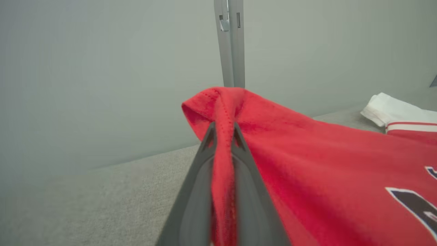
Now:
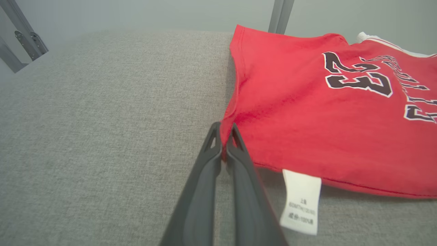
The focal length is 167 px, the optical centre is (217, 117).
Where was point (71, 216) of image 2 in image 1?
out of view
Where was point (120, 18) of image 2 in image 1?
[40, 132]
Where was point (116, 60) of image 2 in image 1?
out of view
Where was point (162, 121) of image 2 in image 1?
out of view
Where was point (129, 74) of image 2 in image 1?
out of view
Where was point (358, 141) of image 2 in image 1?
out of view
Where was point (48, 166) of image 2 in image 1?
out of view
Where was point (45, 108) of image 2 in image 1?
out of view
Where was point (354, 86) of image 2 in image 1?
out of view
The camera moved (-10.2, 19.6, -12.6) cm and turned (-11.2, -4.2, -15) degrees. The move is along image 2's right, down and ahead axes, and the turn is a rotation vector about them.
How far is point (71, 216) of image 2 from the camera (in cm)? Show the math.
Same point in image 1: out of view, so can't triangulate
Estimated depth: about 11.3 cm
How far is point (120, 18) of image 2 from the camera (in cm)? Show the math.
Same point in image 1: (40, 132)
Lens distortion: too large to triangulate
Estimated depth: about 62.3 cm
